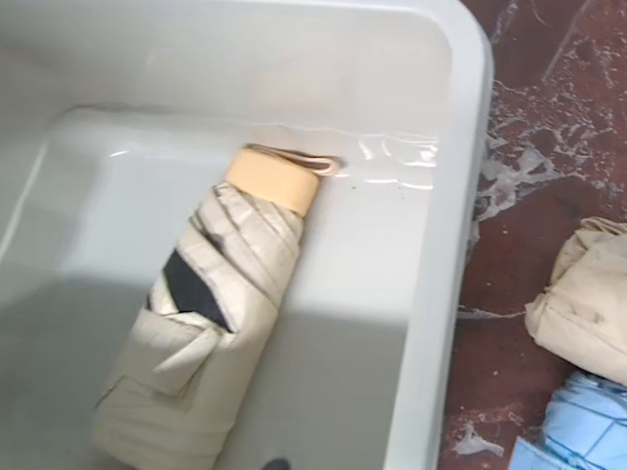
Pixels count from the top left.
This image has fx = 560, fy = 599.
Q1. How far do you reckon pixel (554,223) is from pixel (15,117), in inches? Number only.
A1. 12

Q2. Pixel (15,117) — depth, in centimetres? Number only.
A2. 37

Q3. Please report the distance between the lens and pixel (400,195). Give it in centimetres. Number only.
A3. 33

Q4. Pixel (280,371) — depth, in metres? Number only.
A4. 0.33

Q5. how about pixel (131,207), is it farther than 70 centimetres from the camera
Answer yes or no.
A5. No

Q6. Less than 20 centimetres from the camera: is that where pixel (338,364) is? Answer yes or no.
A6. No

